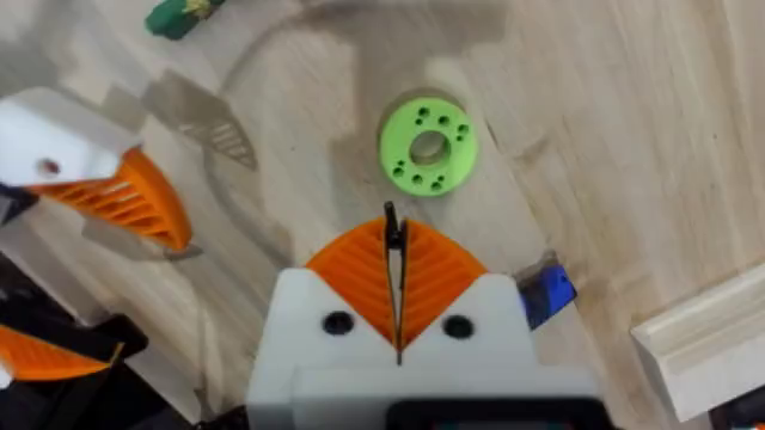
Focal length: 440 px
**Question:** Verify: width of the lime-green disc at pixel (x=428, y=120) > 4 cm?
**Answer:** yes

